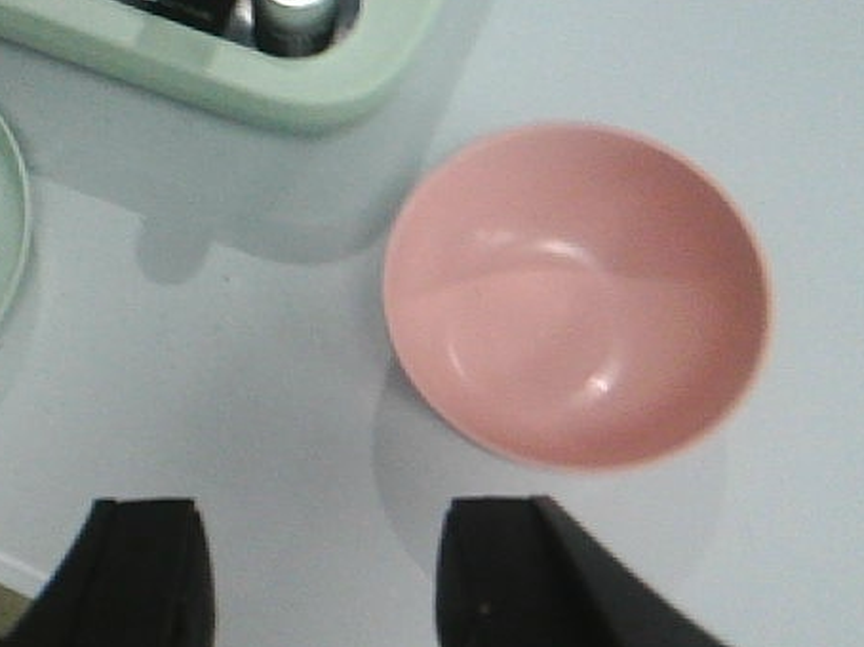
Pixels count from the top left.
Question: Not the length, the width: how wide is the pink bowl? Measure in mm.
Answer: about 137 millimeters

